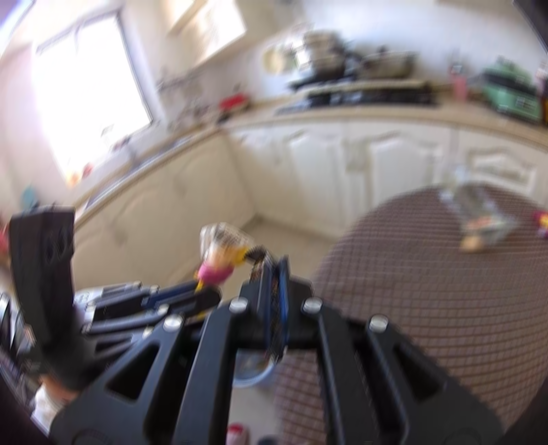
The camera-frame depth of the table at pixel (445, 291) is 0.171m.
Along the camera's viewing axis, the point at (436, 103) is 0.536m out.
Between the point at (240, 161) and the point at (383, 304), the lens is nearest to the point at (383, 304).
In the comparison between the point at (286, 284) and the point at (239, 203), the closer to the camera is the point at (286, 284).
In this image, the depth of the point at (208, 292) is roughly 0.149m.
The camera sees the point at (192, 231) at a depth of 1.233m.
